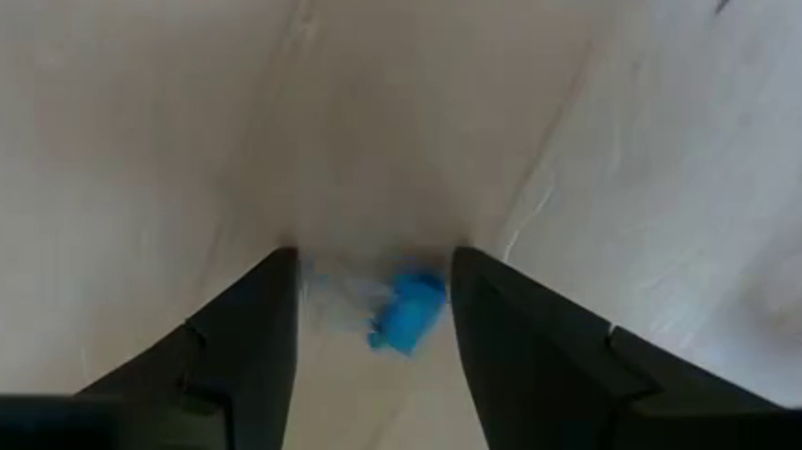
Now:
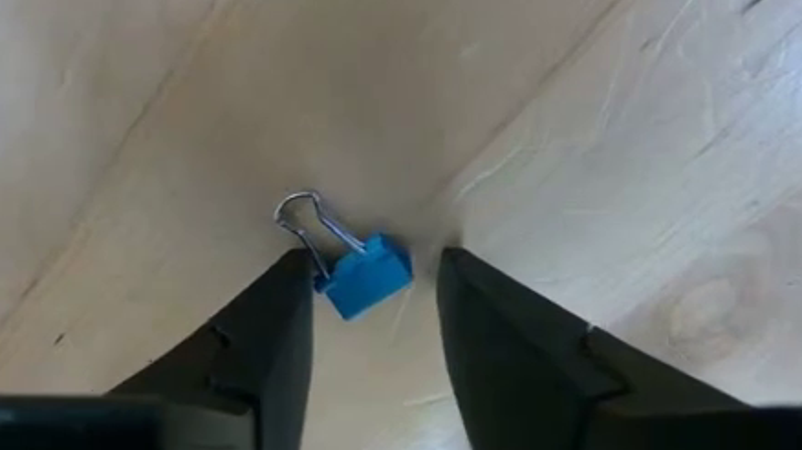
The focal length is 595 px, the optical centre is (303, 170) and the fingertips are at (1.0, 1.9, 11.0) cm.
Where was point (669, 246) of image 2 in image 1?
[733, 235]
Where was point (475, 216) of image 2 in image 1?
[535, 253]
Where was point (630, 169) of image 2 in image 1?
[666, 177]
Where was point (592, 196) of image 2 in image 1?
[640, 210]
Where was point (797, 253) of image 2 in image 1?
out of view
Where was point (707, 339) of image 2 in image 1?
out of view
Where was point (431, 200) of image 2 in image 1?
[489, 243]
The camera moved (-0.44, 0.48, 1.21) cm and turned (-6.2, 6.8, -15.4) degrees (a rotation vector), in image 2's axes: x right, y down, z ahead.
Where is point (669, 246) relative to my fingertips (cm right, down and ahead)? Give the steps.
Match in image 1: (733, 235)
Lens distortion: small
With the camera's turn undone = (733, 235) rotated by (6.2, -6.8, 15.4) degrees = (608, 262)
Shift in x = 608 - 669 = -61 px
Pixels from centre = 608 - 303 = 305 px
Depth = (focal length · move right - pixels from centre · move ahead) / shift = (595 · (-0.44) - 305 · 1.21) / (-61) = (-261.8 - 369.05) / (-61) = -630.85 / (-61) = 10.3 cm
Right of the camera = (x - centre x) · depth / focal length = (669 - 303) · 10.3 / 595 = 6.3 cm
Down from the camera = (y - centre y) · depth / focal length = (246 - 170) · 10.3 / 595 = 1.3 cm
From the fingertips = (right, down, depth) - fingertips = (6.3, 1.3, 10.3) - (1.0, 1.9, 11.0) = (5.3, -0.6, -0.7) cm
Between the fingers? no
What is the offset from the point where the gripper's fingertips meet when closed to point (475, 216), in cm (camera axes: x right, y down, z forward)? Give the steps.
Match in image 1: (535, 253)
Lens distortion: small
With the camera's turn undone = (535, 253) rotated by (6.2, -6.8, 15.4) degrees = (435, 233)
Shift in x = 435 - 475 = -40 px
Pixels from centre = 435 - 303 = 132 px
Depth = (focal length · move right - pixels from centre · move ahead) / shift = (595 · (-0.44) - 132 · 1.21) / (-40) = (-261.8 - 159.72) / (-40) = -421.52 / (-40) = 10.5 cm
Right of the camera = (x - centre x) · depth / focal length = (475 - 303) · 10.5 / 595 = 3.0 cm
Down from the camera = (y - centre y) · depth / focal length = (216 - 170) · 10.5 / 595 = 0.8 cm
From the fingertips = (right, down, depth) - fingertips = (3.0, 0.8, 10.5) - (1.0, 1.9, 11.0) = (2.0, -1.1, -0.5) cm
Between the fingers? maybe
